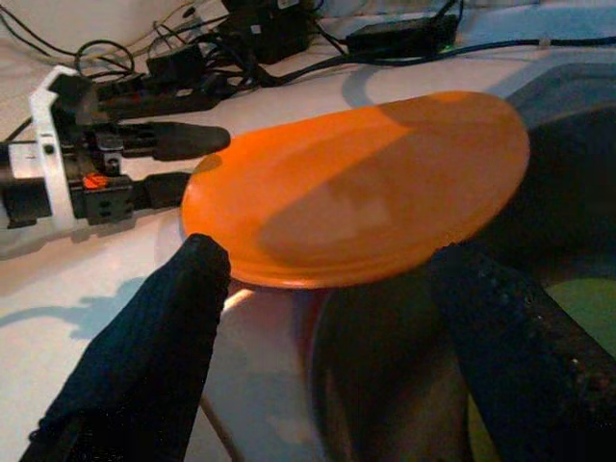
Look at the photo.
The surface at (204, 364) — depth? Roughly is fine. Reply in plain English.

The distance between the lens and the surface at (204, 364) is 0.08 m.

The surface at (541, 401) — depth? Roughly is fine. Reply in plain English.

The distance between the lens and the surface at (541, 401) is 0.06 m.

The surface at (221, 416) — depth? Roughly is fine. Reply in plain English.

The distance between the lens and the surface at (221, 416) is 0.14 m.

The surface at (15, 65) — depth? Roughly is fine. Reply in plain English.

The distance between the lens and the surface at (15, 65) is 0.63 m.

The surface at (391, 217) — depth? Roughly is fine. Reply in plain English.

The distance between the lens and the surface at (391, 217) is 0.20 m.

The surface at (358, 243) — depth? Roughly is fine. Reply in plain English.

The distance between the lens and the surface at (358, 243) is 0.19 m.

